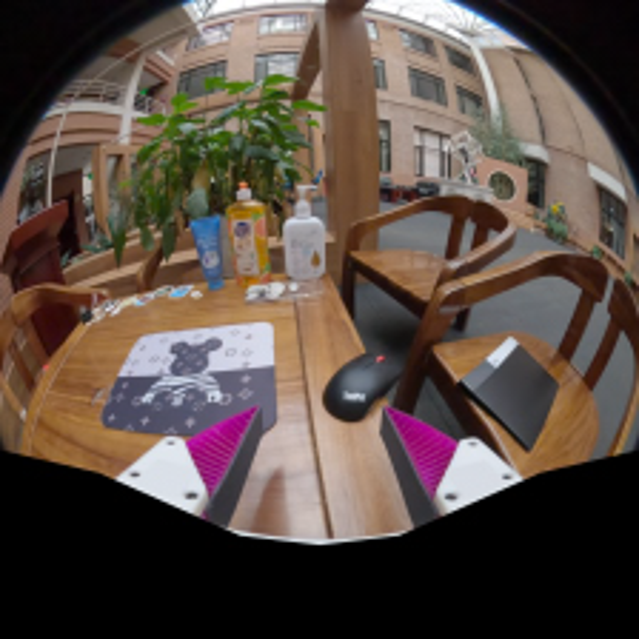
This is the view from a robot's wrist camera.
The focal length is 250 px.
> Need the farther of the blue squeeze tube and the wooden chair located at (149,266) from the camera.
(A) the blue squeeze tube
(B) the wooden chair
B
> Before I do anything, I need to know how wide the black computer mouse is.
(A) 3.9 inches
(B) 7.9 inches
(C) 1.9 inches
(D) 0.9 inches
C
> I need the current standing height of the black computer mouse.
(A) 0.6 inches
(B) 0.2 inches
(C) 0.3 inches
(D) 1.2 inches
D
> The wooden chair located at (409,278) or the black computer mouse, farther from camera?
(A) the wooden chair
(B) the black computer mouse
A
